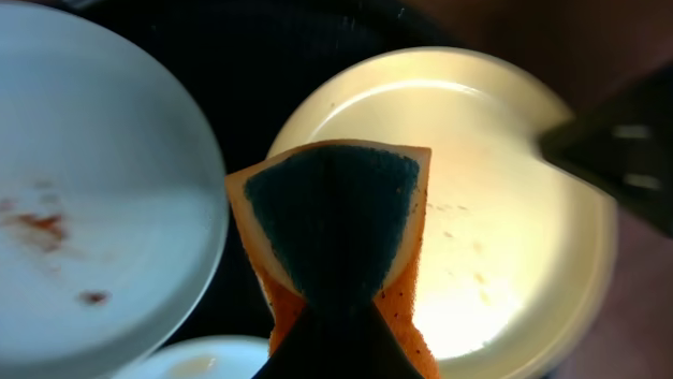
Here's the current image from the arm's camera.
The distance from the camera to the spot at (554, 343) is 21.2 centimeters.
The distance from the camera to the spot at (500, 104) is 20.1 centimeters.
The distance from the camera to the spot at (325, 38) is 20.8 centimeters.
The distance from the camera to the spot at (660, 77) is 11.9 centimeters.
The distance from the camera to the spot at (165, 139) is 18.9 centimeters.
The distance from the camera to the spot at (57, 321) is 18.7 centimeters.
